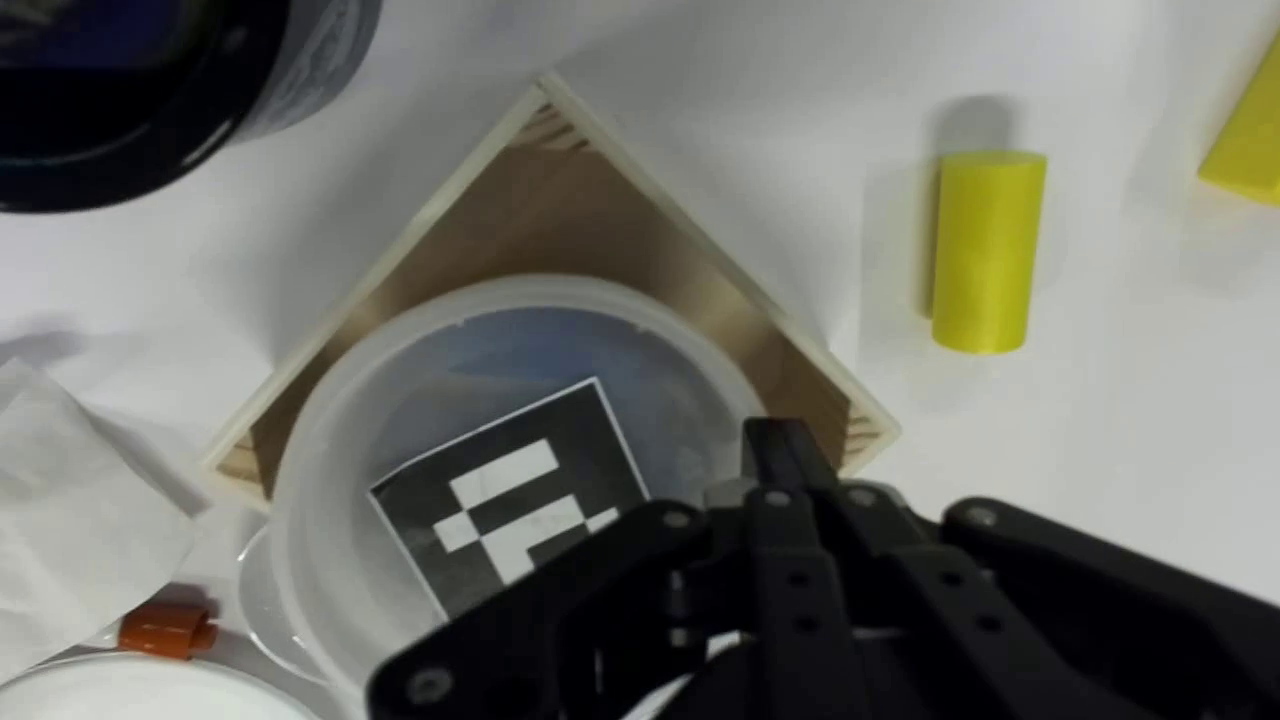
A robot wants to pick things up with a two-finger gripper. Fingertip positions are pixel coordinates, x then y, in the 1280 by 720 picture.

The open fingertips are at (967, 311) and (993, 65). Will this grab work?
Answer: No

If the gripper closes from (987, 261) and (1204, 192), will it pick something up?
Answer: No

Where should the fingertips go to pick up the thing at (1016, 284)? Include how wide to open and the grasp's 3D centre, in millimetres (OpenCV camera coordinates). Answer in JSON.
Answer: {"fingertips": [[897, 253], [1041, 238]], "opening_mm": 50, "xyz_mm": [108, -40, 245]}

